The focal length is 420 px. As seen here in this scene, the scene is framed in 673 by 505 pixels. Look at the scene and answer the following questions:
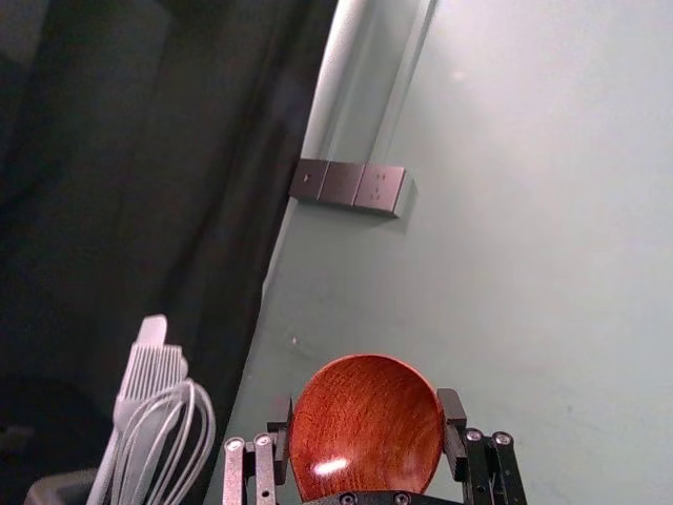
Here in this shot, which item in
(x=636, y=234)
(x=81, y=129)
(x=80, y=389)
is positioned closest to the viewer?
(x=636, y=234)

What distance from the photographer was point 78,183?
2.202ft

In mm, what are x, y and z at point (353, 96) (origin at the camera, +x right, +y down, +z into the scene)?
(38, -328, 861)

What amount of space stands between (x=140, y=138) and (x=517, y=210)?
641mm

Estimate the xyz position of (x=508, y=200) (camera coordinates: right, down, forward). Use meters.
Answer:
(0.278, -0.085, 0.664)

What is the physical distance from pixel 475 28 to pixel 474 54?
0.163 feet

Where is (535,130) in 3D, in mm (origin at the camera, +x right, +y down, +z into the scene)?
(320, -196, 658)

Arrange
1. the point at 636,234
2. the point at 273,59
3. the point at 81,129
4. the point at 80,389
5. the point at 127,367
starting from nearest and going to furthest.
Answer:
the point at 127,367
the point at 636,234
the point at 81,129
the point at 80,389
the point at 273,59

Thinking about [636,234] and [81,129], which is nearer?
[636,234]

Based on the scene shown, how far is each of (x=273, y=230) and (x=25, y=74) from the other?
47.2 centimetres

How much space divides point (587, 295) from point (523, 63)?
393 mm

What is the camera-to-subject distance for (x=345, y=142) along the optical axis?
2.796ft

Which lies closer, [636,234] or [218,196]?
[636,234]

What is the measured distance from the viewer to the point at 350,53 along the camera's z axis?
0.878 metres

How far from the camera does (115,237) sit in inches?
28.38

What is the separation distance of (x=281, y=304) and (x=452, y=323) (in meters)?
0.365

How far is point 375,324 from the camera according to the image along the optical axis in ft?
2.463

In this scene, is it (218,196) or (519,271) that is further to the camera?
(218,196)

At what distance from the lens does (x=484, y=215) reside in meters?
0.681

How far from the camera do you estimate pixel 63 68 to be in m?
0.610

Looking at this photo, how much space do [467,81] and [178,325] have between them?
70.8 centimetres

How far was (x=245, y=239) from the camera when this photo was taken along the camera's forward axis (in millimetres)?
846

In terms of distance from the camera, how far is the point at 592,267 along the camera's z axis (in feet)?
1.917
